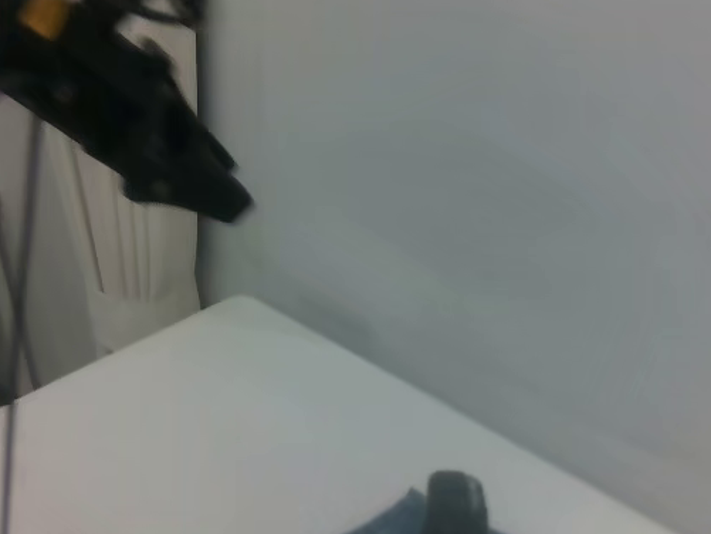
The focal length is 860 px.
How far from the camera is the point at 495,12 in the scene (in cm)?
87.8

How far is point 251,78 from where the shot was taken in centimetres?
115.3

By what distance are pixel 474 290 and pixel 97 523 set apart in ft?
1.639

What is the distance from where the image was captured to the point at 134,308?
134.8 centimetres

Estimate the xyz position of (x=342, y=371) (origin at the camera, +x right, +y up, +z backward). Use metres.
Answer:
(-0.016, -0.134, -1.099)

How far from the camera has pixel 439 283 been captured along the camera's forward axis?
3.566ft

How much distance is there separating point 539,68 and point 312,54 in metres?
0.310

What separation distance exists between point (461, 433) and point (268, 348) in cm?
28.1

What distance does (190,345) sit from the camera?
112.2 cm

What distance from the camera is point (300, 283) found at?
126.8 cm

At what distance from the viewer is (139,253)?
126.8cm

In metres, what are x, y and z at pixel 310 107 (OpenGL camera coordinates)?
(-0.057, 0.202, -1.104)

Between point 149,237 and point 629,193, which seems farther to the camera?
point 149,237

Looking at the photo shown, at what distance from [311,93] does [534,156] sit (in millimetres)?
317

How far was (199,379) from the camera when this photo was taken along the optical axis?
1.069 meters

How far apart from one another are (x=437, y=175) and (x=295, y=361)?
0.992ft

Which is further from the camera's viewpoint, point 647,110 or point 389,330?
point 389,330

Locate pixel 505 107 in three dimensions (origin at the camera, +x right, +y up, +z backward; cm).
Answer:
(15.9, 16.8, -91.4)

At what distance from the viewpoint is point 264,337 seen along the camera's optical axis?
114.7 centimetres

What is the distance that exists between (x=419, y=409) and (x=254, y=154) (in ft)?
1.417

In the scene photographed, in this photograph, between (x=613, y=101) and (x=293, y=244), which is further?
(x=293, y=244)
